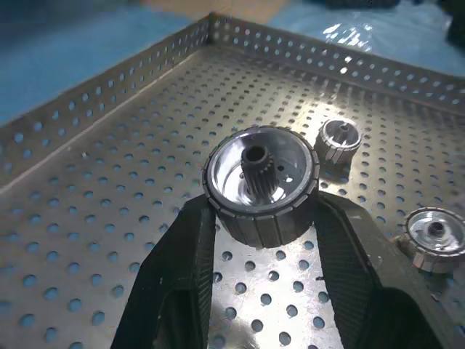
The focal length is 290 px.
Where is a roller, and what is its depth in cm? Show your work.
Position in the image: (260, 190)
Endpoints: (260, 126), (260, 247)
Apparent size = 247 - 126 = 121 px
Physical size ~ 4.3 cm
Distance from the camera = focal length * physical size / apparent size = 290 * 4.3 / 121 = 10.3 cm
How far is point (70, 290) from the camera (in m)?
0.144
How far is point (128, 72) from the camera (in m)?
0.264
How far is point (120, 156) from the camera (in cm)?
21.4
